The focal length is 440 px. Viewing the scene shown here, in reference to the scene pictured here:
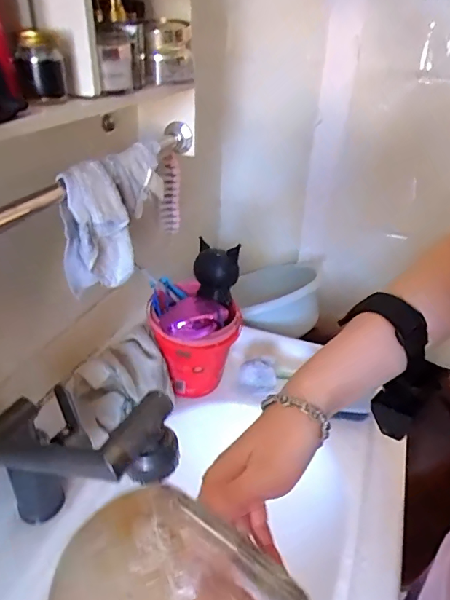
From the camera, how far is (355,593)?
46.4 centimetres

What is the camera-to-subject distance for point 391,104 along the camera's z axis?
846mm

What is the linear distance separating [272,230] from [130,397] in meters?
0.76

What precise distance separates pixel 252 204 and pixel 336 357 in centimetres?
89.0

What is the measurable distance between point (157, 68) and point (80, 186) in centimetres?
18.0

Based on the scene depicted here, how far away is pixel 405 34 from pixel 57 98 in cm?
69.4

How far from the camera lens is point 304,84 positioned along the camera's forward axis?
3.516 feet

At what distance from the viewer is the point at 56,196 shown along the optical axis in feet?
1.33

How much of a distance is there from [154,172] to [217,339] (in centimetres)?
23.6

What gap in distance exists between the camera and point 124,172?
1.582 ft

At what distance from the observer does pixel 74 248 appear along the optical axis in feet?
1.61

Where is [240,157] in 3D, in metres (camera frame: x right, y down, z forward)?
(0.036, -0.328, 1.019)

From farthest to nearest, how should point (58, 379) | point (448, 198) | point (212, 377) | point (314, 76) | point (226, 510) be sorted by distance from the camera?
1. point (314, 76)
2. point (448, 198)
3. point (212, 377)
4. point (58, 379)
5. point (226, 510)

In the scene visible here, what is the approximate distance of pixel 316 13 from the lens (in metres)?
0.97

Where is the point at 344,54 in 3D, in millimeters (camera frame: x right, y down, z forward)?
(211, -432, 780)

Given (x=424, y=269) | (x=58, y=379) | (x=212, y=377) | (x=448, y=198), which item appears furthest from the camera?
(x=448, y=198)

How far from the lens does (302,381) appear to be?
288 mm

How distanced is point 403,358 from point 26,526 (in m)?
0.46

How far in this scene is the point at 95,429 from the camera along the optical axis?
0.62 m

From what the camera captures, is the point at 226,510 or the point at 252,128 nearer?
the point at 226,510

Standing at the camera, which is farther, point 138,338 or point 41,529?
point 138,338

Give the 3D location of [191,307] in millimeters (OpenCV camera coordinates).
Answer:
(-48, 11, 625)

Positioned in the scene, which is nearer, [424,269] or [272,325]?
[424,269]
